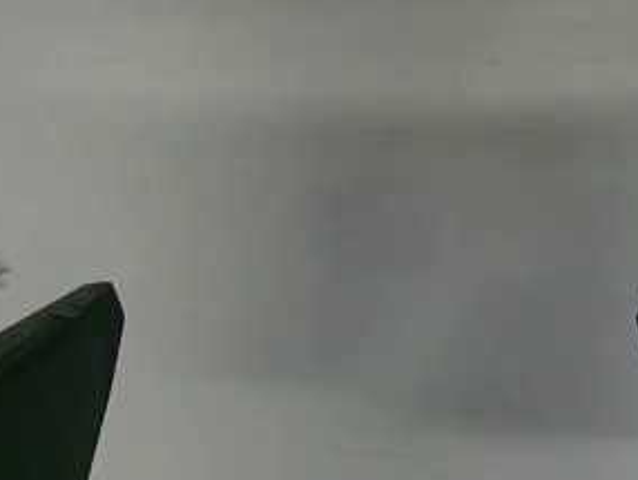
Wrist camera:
Does the point at x=123, y=438 appear deeper in the image than the point at x=491, y=340? Write 1 for yes and 0 for no.
1
Camera-to-point at x=329, y=7 range? (Unit: cm) Tell me briefly.
Approximately 22.8 centimetres.
What's the depth to the point at x=366, y=329? (Unit: cm) Tell me briefly.
Close to 25.6 centimetres.
Find the depth of the point at x=230, y=132. (Unit: cm) Tell me briefly.
Somewhere near 25.4 centimetres.
Along the viewing direction, how far away is the point at x=184, y=45? (Unit: cm) Tell me briefly.
Depth: 25.1 centimetres.
